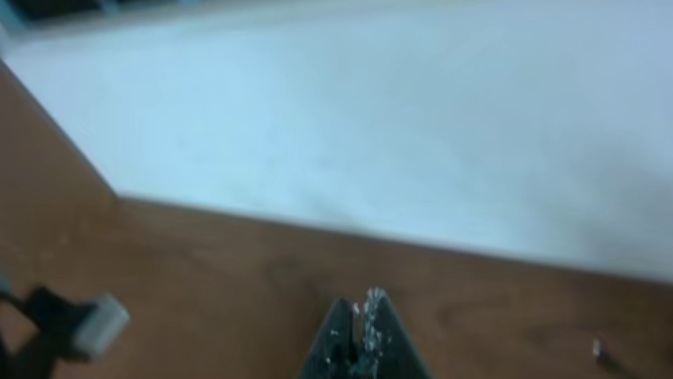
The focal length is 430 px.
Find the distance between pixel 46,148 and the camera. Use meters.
0.880 m.
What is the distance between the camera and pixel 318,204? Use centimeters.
68.6 cm.
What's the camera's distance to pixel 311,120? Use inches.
22.0 in.
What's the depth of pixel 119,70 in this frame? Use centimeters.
66.4 cm.
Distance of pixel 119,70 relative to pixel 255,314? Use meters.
0.423 m.
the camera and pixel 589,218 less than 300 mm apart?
No.
